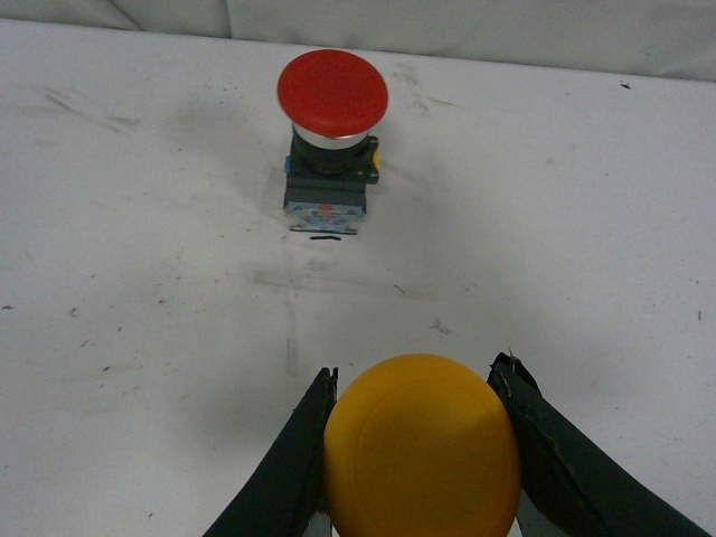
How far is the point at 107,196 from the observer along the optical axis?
0.692ft

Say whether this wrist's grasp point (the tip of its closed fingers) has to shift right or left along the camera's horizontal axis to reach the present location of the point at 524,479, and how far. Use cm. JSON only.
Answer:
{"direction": "right", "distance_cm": 2.3}

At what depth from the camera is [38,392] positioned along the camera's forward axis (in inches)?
6.75

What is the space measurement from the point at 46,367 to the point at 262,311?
0.285 feet

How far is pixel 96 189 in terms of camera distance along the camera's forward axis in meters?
0.212

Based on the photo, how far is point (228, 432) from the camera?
0.566ft

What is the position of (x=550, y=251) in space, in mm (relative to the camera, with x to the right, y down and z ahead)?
(97, -12, 225)

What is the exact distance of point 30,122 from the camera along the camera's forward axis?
22.4cm

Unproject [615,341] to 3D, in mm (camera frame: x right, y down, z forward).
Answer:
(121, 32, 208)

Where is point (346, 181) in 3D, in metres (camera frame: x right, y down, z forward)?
(-0.005, -0.037, 0.181)

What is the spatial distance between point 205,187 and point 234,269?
48 millimetres

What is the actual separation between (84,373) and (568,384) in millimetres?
204

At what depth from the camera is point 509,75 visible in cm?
27.7

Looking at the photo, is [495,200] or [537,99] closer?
[495,200]

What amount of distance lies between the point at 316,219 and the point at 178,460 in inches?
4.47

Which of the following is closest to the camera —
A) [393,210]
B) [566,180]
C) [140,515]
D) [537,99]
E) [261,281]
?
[140,515]

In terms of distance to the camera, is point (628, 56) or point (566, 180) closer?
point (566, 180)

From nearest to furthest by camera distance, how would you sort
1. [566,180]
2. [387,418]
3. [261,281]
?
1. [387,418]
2. [261,281]
3. [566,180]

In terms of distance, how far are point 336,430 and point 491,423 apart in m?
0.027

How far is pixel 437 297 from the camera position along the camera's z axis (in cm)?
20.7

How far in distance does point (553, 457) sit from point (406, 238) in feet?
0.510

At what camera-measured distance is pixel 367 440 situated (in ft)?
0.244

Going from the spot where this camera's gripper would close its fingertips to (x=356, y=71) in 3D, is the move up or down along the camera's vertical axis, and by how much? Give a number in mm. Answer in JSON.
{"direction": "up", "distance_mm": 95}

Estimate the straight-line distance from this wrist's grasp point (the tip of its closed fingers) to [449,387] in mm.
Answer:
23

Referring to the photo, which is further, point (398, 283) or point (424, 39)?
point (424, 39)

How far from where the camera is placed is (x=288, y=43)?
26.6cm

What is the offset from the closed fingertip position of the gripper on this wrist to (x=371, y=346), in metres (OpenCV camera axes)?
(-0.002, 0.009, 0.093)
